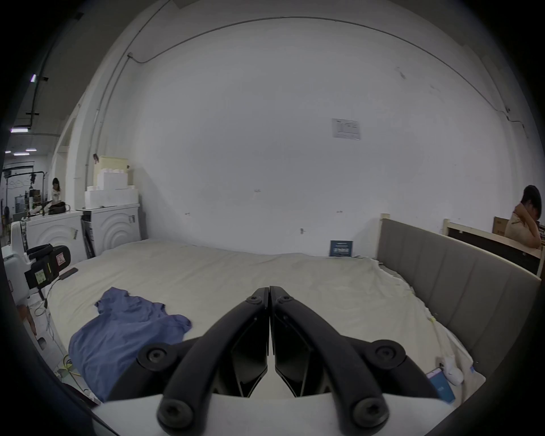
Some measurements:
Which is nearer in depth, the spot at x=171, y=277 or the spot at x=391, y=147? the spot at x=171, y=277
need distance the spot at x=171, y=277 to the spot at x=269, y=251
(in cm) ~73.7 centimeters
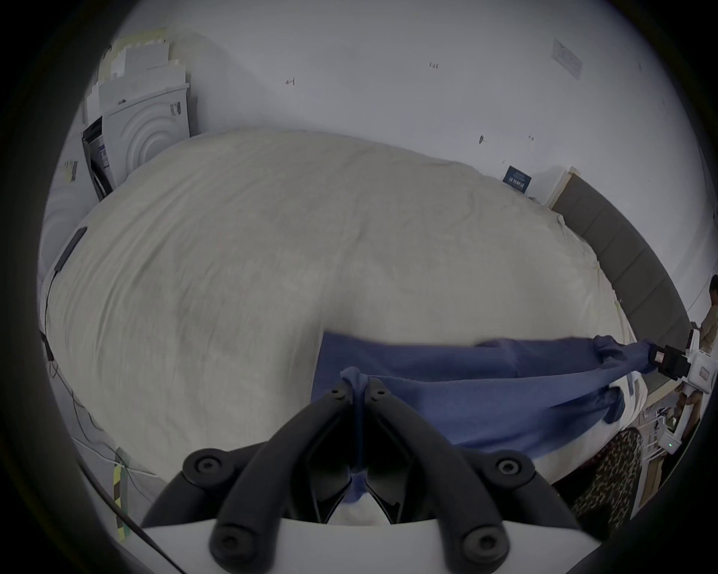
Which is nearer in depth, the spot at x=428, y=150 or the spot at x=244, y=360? the spot at x=244, y=360
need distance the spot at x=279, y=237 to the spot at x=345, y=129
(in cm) ~90.8 centimeters
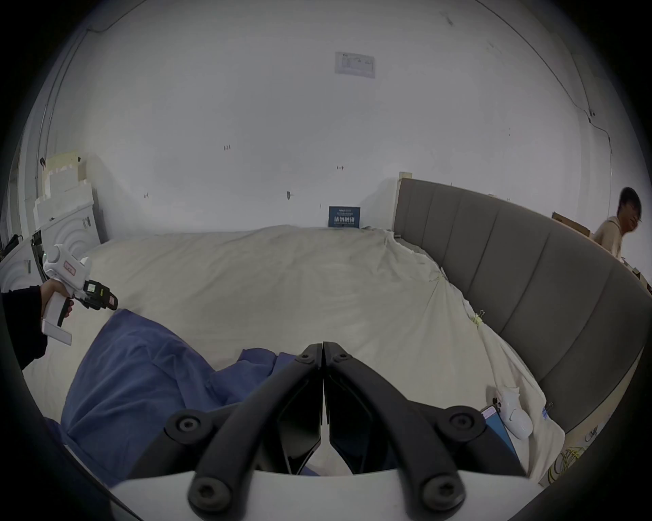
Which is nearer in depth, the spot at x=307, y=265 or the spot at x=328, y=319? the spot at x=328, y=319
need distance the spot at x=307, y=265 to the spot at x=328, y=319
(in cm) ~25.4 centimeters
